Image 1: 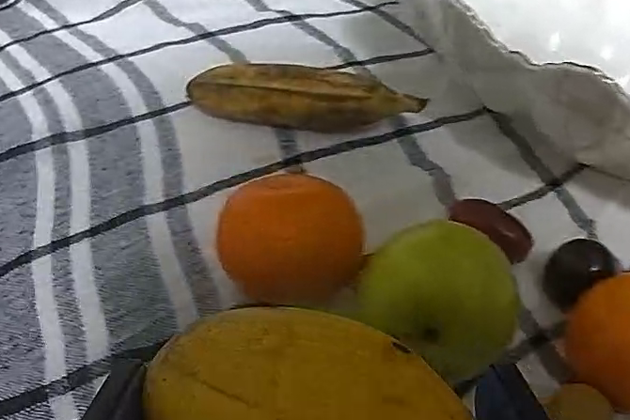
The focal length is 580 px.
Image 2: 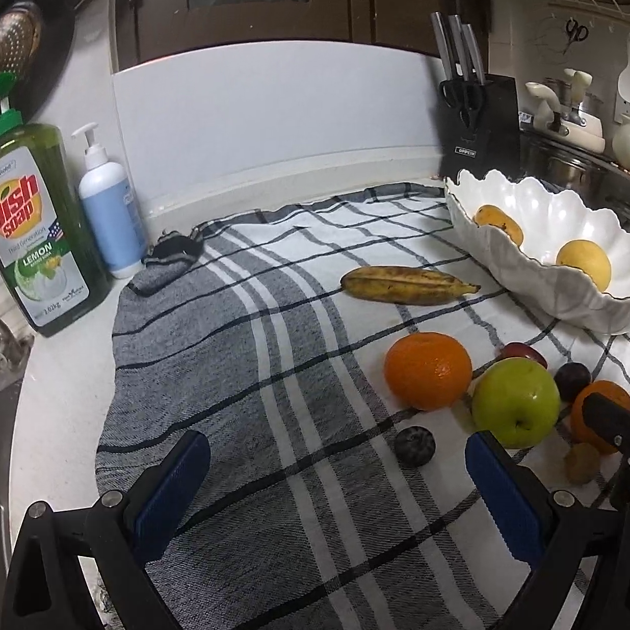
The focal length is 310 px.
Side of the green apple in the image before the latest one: right.
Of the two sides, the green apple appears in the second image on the right.
